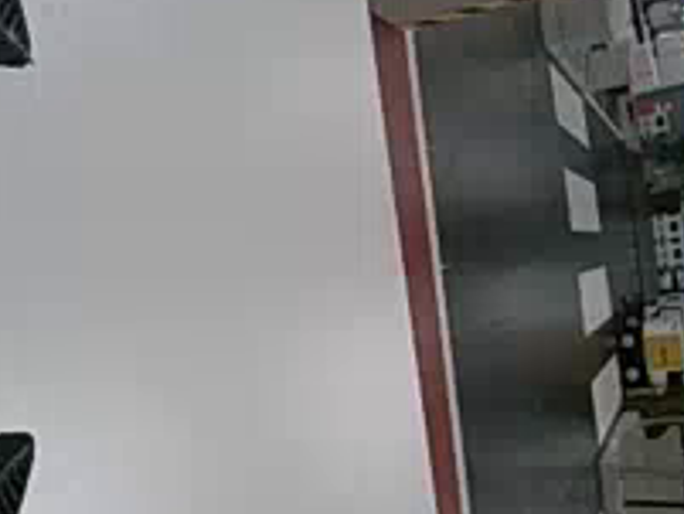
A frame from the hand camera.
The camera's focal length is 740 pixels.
[request] For this photo, is point (532, 79) or point (655, 154) closer to the camera?
a. point (655, 154)
b. point (532, 79)
[reply] b
[request] Point (556, 127): more than 8.8 m from the lens or not?
a. No
b. Yes
[reply] a
[request] For this image, determine the depth of point (365, 39).
a. 0.31 m
b. 0.56 m
[reply] b
[request] Is the separation between point (661, 236) and the camera under 6 m?
a. No
b. Yes
[reply] a
[request] Range to point (96, 457)?
a. 0.14 m
b. 0.27 m
[reply] b
